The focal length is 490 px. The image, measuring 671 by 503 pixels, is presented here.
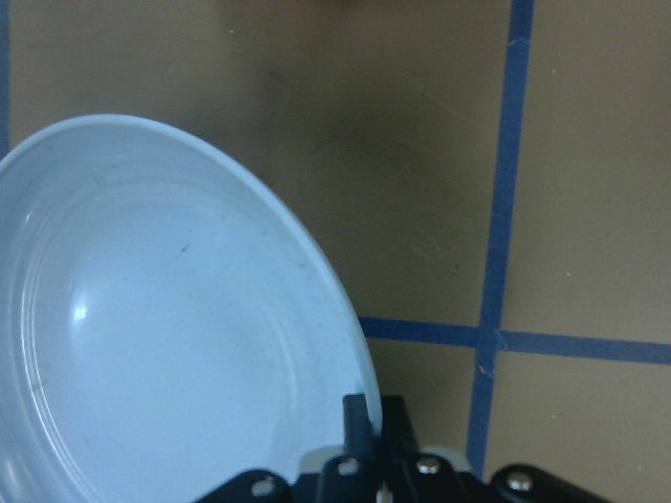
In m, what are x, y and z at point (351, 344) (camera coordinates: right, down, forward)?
(0.004, 0.030, 0.156)

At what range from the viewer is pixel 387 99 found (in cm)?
22.2

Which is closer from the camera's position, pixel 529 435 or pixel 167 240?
pixel 167 240

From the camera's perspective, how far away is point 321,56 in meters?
0.221

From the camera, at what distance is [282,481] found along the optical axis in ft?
0.354

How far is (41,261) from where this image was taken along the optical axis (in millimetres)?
211

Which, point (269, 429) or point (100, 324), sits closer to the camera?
point (269, 429)

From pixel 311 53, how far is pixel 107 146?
97 mm

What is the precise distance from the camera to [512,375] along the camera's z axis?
0.231 metres

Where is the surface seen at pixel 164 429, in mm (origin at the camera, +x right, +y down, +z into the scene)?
(-75, 77, 210)

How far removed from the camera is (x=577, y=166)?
0.221m

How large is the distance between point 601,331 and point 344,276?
0.405 feet

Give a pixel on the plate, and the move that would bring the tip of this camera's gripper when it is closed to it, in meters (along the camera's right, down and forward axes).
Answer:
(157,334), offset (-0.088, -0.022, 0.048)

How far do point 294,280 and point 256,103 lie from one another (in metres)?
0.093

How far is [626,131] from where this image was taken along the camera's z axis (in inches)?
8.62

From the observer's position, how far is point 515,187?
0.223 metres

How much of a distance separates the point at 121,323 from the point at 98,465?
67 mm
